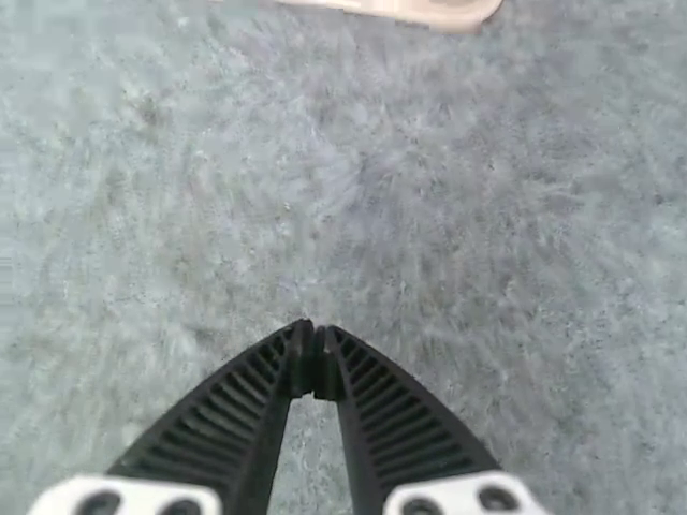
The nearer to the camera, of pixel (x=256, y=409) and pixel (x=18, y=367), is pixel (x=256, y=409).
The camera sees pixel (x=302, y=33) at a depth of 18.0 centimeters.
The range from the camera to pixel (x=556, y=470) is 14.6 centimeters.
